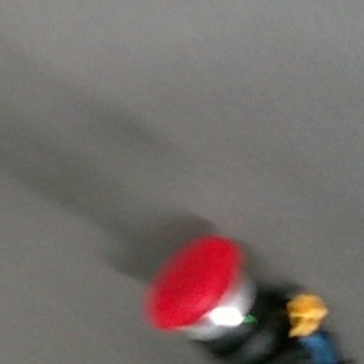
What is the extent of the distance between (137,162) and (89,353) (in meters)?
0.089

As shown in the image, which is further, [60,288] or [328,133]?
[60,288]

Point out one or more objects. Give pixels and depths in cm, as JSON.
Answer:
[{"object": "red button", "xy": [245, 328], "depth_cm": 21.7}]

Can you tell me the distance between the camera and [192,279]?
213 mm

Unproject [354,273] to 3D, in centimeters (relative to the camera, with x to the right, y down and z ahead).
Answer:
(6.0, 3.2, 22.9)

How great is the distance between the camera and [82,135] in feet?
0.722

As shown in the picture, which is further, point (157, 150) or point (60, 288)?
point (60, 288)

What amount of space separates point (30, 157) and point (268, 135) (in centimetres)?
8.3

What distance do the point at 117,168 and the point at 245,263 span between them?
0.187 ft

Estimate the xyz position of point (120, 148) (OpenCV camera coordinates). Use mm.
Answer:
(-21, -11, 220)

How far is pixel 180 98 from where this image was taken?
21.0 centimetres

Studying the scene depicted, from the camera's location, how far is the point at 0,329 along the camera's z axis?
261 millimetres

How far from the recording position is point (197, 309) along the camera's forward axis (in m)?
0.207

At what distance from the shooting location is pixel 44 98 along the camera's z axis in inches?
8.52

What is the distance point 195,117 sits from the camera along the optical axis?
212mm

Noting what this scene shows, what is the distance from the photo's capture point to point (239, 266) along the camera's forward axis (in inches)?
8.69

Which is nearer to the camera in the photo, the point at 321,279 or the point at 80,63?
the point at 80,63

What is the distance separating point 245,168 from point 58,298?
0.301 feet
